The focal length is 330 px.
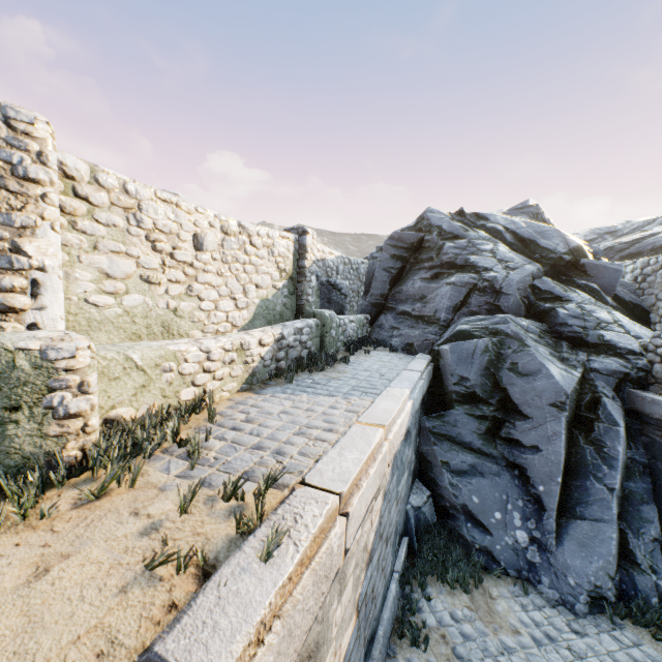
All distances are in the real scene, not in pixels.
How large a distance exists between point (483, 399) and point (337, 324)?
396 cm

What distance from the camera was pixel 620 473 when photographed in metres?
5.90

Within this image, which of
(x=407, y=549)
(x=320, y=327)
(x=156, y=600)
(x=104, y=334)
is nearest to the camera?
(x=156, y=600)

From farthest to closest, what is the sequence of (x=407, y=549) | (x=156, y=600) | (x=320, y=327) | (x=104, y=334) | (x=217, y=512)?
1. (x=320, y=327)
2. (x=407, y=549)
3. (x=104, y=334)
4. (x=217, y=512)
5. (x=156, y=600)

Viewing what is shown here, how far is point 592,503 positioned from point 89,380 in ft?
25.7

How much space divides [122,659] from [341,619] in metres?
2.02

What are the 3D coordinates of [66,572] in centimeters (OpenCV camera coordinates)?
(-152, 139, 190)

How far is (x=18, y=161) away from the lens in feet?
9.95

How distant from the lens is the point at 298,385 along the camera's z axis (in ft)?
19.1

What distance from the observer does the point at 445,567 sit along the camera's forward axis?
592 cm

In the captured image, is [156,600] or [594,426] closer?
[156,600]

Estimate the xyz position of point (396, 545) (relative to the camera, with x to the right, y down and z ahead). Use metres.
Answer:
(1.12, 3.67, 5.65)

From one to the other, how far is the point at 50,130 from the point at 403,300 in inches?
362

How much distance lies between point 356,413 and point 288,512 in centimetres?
240

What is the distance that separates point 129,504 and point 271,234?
19.1ft

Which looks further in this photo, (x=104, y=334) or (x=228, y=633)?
(x=104, y=334)

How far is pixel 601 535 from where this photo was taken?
5.57 meters

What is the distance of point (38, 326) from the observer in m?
3.28

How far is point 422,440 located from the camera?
24.7 ft

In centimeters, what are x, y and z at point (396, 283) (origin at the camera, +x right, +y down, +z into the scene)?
(227, -163, 1145)

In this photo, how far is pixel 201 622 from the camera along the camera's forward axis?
1.53 meters

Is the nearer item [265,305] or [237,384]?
[237,384]

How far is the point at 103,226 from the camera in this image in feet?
13.0
